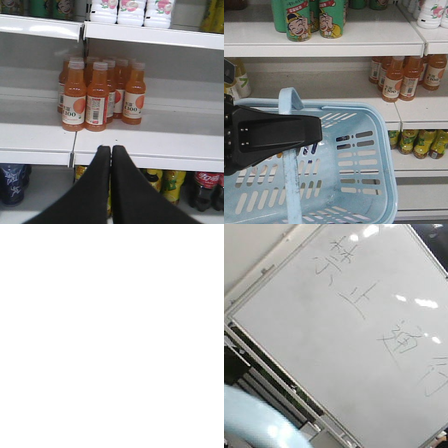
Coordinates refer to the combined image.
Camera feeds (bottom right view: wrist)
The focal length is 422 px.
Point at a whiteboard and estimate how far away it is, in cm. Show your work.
Position in the image: (368, 330)
Edges: (314, 400), (445, 272)
Size in pixels = √((445 − 314)² + (400 − 272)²) = 183 px
True size ≈ 87.1 cm
Depth = focal length × true size / size in pixels = 422 × 87.1 / 183 = 200.9 cm
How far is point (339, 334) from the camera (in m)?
2.016
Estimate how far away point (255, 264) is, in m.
2.258
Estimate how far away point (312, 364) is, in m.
2.054
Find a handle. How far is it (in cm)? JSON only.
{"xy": [240, 415], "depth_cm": 7.6}
